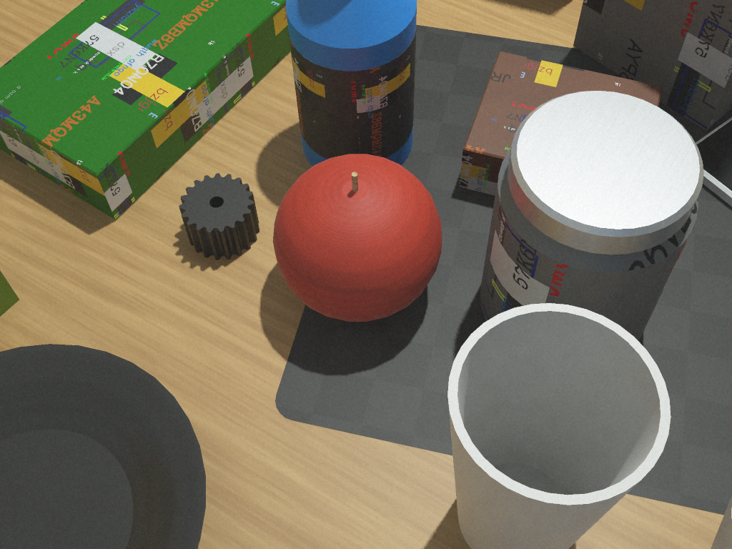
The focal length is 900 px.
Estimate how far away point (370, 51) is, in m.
0.392
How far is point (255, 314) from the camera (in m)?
0.425
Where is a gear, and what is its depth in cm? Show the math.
Location: (219, 216)
Endpoints: (211, 178), (228, 259)
Apparent size = sqrt((228 - 211)^2 + (259 - 178)^2) = 83 px
Actual size: about 4.0 cm
Distance from the camera = focal length * actual size / apparent size = 900 * 4.0 / 83 = 43.4 cm
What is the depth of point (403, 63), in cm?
41.2
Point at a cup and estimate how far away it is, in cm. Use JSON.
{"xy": [550, 424], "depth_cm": 34.7}
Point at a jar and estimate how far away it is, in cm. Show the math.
Location: (592, 208)
Endpoints: (494, 197), (692, 228)
Apparent size = sqrt((692 - 494)^2 + (228 - 197)^2) = 200 px
Actual size: about 7.5 cm
Distance from the camera = focal length * actual size / apparent size = 900 * 7.5 / 200 = 33.8 cm
